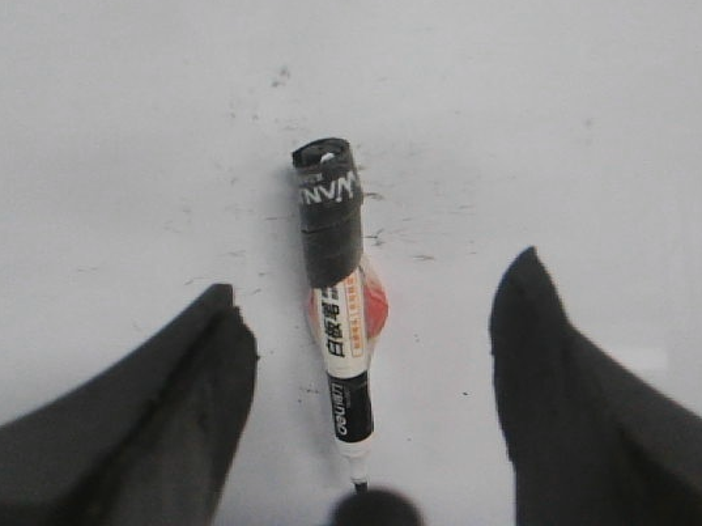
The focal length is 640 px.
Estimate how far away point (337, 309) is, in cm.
21.2
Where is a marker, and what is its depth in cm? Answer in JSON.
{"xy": [334, 317], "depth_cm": 21.3}
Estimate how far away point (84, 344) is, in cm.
24.8
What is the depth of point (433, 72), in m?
0.212
